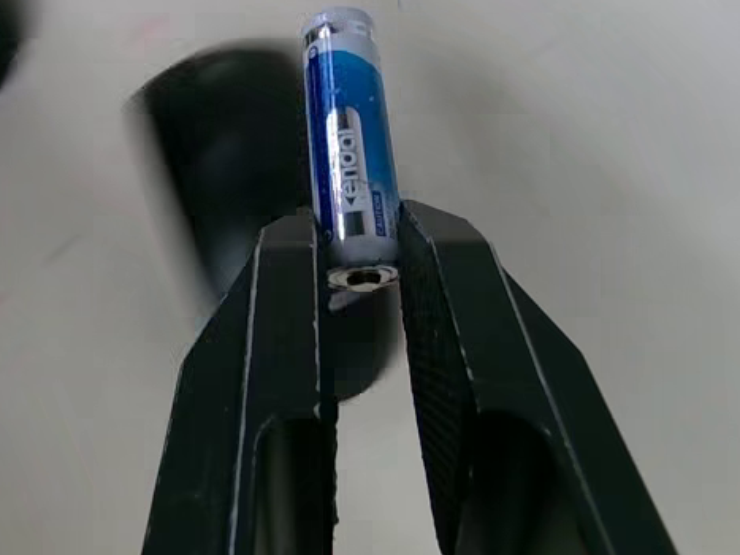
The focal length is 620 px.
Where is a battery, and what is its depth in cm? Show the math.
Position in the image: (354, 189)
Edge pixels: (310, 154), (390, 144)
Size in the image = sqrt((390 - 310)^2 + (154 - 144)^2) = 81 px
Physical size ≈ 1.4 cm
Depth = focal length * physical size / size in the image = 620 * 1.4 / 81 = 10.7 cm
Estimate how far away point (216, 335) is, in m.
0.07
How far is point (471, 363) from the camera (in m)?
0.06
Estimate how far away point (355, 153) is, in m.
0.10
